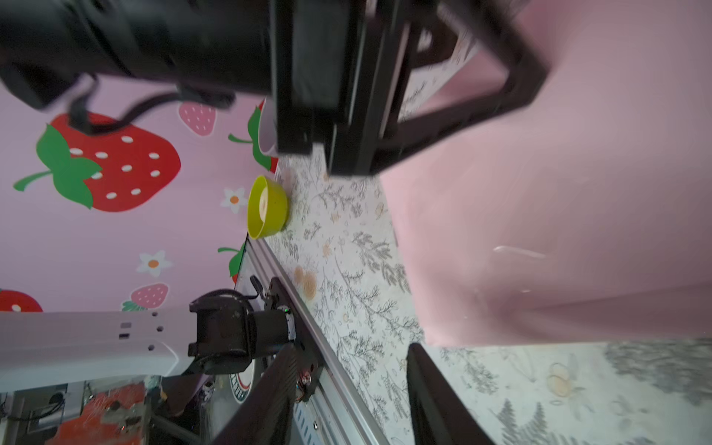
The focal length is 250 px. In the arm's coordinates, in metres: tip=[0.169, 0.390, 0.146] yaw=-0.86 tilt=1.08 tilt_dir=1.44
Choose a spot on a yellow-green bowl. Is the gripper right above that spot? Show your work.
Yellow-green bowl: at (280, 207)
Going straight down, the gripper lands at: (498, 322)
Gap right in the picture ≈ -0.331 m
Gap up in the picture ≈ 0.149 m
Picture right, in the arm's axes = (cos(yaw), sin(yaw)) = (cos(-0.86), sin(-0.86)) = (0.652, -0.758)
Picture up, in the arm's axes = (-sin(yaw), cos(yaw)) = (0.758, 0.652)
Move = gap right × picture right + gap up × picture up = -0.331 × (0.652, -0.758) + 0.149 × (0.758, 0.652) = (-0.103, 0.348) m
Goal = tip + move = (0.169, 0.390) + (-0.103, 0.348) = (0.066, 0.738) m
Distance to move = √((-0.103)² + 0.348²) = 0.363 m
Lined up (within 0.02 m)? 0.363 ≥ 0.02, so no
